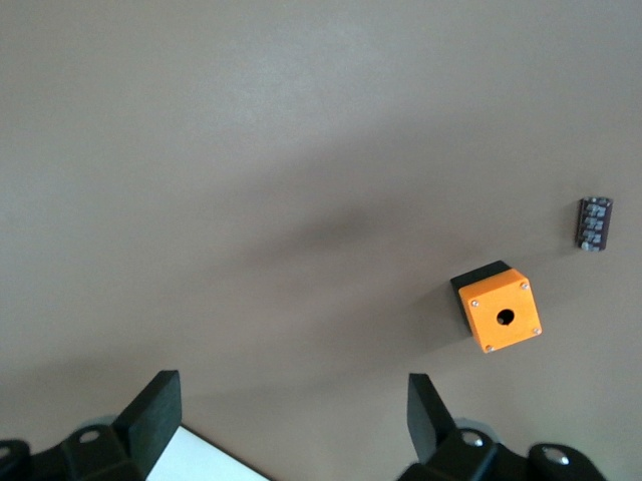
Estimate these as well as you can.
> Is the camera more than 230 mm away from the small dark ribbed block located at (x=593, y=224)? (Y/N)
Y
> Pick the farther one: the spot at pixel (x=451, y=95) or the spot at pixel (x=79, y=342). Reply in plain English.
Between the spot at pixel (x=451, y=95) and the spot at pixel (x=79, y=342), the greater distance from the camera belongs to the spot at pixel (x=79, y=342).
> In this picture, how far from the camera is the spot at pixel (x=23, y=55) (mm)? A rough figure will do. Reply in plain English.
The spot at pixel (x=23, y=55) appears at a camera distance of 411 mm.
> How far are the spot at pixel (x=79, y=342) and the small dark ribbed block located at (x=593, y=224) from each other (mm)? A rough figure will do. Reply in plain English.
The small dark ribbed block located at (x=593, y=224) lies at a distance from the spot at pixel (x=79, y=342) of about 674 mm.
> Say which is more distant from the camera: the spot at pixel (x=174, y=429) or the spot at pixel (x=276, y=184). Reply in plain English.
Ranking the spot at pixel (x=174, y=429) and the spot at pixel (x=276, y=184) by depth, the farther comes out as the spot at pixel (x=276, y=184).
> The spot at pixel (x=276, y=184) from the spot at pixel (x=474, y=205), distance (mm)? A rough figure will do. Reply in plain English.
The straight-line distance between the spot at pixel (x=276, y=184) and the spot at pixel (x=474, y=205) is 243 mm.
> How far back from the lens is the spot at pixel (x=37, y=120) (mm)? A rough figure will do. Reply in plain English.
From where the picture was taken, the spot at pixel (x=37, y=120) is about 431 mm away.
